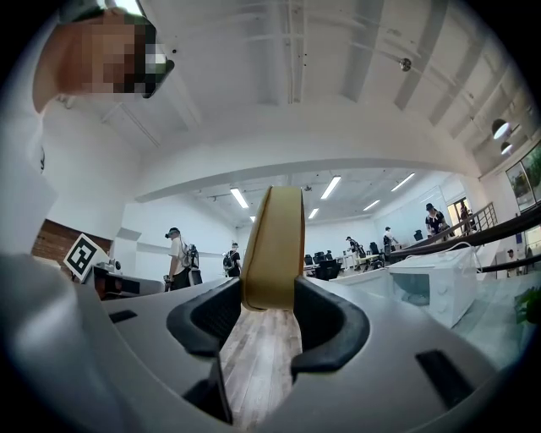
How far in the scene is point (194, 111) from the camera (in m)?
1.555

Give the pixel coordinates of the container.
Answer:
(272, 241)

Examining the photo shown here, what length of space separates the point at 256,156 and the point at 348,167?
1.193 meters

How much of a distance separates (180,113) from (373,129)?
2966 millimetres

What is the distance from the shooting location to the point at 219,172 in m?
1.415

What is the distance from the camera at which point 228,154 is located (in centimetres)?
147.6

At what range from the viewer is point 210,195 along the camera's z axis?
377.4cm

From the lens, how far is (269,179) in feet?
12.530

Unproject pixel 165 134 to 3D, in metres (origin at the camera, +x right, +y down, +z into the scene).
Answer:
(-1.949, -1.499, 1.778)

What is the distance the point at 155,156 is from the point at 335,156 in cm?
283.2

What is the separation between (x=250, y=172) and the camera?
1448mm

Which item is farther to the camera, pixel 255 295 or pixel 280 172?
pixel 280 172

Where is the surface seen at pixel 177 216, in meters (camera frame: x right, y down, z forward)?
(-2.319, 0.067, 2.867)

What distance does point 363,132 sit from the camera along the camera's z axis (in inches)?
55.94

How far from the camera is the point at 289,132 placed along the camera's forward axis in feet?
4.895

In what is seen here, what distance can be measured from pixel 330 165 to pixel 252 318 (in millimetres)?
2922

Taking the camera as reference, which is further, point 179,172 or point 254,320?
point 254,320

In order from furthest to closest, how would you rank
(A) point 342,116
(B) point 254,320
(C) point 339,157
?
1. (B) point 254,320
2. (A) point 342,116
3. (C) point 339,157
